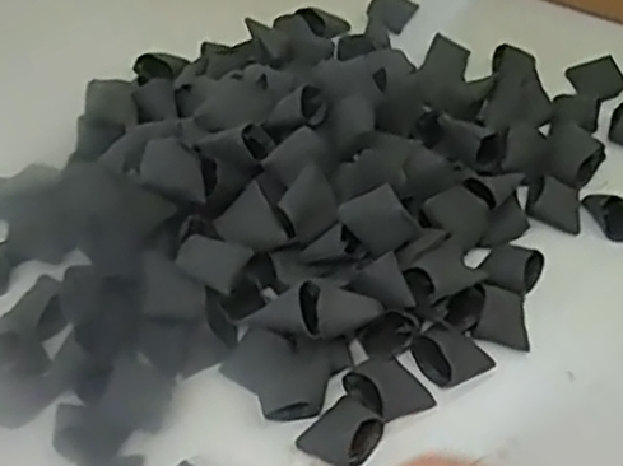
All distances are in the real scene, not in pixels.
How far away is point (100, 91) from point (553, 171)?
0.32 meters

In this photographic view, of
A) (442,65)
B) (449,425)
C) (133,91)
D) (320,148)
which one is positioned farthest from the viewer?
(442,65)

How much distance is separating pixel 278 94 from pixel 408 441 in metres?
0.24

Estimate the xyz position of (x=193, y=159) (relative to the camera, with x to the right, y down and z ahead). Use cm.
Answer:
(-7.2, -4.4, 51.1)

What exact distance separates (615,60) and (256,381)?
1.301 ft

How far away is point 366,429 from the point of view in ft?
1.47

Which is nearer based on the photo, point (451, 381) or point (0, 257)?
point (451, 381)

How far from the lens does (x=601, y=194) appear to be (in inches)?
22.72

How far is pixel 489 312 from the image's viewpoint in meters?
0.50

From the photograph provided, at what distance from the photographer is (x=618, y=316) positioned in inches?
20.60

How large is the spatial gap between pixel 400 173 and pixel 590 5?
1.053ft

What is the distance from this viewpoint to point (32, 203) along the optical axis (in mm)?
545

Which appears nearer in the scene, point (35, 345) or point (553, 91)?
point (35, 345)

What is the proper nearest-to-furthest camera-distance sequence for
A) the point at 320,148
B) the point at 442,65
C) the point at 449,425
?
1. the point at 449,425
2. the point at 320,148
3. the point at 442,65

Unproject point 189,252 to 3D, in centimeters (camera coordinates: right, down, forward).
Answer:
(-7.2, 1.2, 49.0)

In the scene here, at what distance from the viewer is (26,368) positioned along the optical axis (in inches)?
18.90

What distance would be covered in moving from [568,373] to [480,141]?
0.534 feet

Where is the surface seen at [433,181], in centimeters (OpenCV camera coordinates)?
(7.7, -3.2, 52.6)

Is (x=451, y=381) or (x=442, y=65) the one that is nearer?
(x=451, y=381)

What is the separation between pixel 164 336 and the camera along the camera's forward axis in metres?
0.48

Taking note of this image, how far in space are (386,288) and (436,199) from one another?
0.08 metres

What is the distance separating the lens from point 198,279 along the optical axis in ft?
1.58

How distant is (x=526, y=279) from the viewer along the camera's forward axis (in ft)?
1.71
